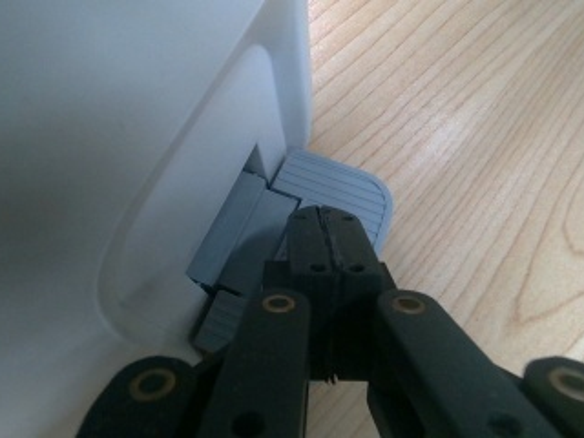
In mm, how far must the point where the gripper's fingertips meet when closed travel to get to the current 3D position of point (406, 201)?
39

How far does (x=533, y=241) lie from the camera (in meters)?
0.122

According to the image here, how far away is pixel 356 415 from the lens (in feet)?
0.351

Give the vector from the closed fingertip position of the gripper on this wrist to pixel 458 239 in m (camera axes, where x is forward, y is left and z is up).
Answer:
(0.011, -0.046, 0.001)

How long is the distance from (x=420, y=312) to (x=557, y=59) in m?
0.136

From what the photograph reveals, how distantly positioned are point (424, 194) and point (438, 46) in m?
0.068

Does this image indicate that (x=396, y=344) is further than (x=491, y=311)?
No

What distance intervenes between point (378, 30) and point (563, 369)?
148mm

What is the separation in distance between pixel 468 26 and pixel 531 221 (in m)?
0.088

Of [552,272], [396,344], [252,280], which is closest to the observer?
[396,344]

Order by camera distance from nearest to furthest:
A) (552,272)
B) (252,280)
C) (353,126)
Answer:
(252,280) → (552,272) → (353,126)

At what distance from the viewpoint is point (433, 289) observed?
0.118 metres

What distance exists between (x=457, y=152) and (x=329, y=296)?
0.286 ft

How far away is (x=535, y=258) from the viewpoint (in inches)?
4.71

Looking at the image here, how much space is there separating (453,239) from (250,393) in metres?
0.094

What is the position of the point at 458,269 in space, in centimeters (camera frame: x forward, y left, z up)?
(12.1, -5.0, -1.5)

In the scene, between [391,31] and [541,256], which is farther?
[391,31]

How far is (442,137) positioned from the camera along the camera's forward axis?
14.1 centimetres

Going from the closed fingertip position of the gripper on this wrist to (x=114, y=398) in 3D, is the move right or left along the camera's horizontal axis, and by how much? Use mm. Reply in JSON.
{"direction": "left", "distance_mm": 30}

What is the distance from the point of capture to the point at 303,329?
0.206 feet

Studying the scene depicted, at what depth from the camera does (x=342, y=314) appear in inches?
3.05

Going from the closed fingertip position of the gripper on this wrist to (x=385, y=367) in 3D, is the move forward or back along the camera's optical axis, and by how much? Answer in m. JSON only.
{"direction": "back", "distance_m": 0.043}

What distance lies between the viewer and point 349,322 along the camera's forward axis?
78 mm

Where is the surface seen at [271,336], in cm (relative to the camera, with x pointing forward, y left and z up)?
(6.1, 0.3, -1.8)

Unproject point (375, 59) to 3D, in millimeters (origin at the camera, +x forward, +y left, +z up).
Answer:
(159, -33, 64)

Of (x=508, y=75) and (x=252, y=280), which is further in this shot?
(x=508, y=75)

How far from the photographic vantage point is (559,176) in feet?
0.427
